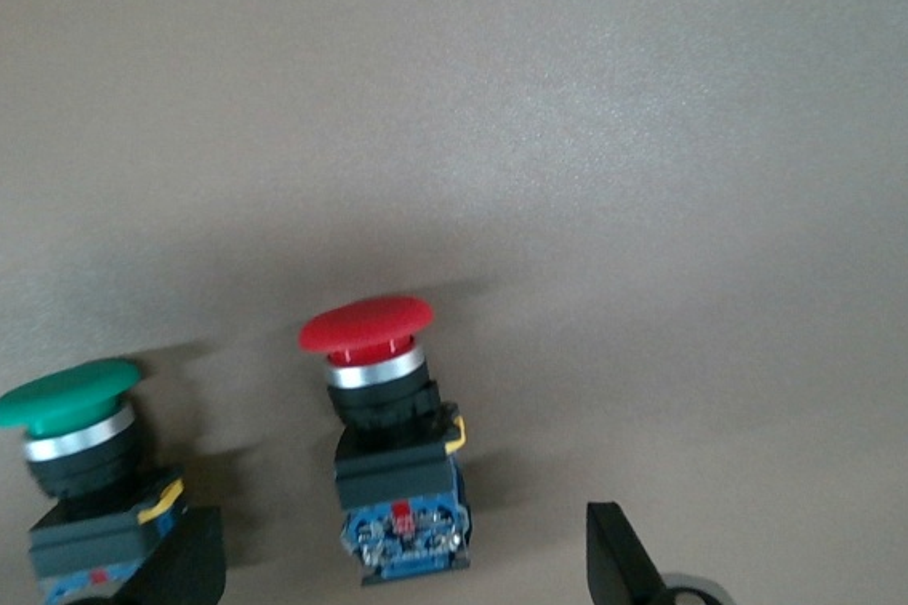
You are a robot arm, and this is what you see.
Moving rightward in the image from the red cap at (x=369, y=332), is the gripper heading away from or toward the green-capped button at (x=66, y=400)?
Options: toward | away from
away from
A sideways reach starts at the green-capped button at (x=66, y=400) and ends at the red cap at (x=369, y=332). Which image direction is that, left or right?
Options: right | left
right
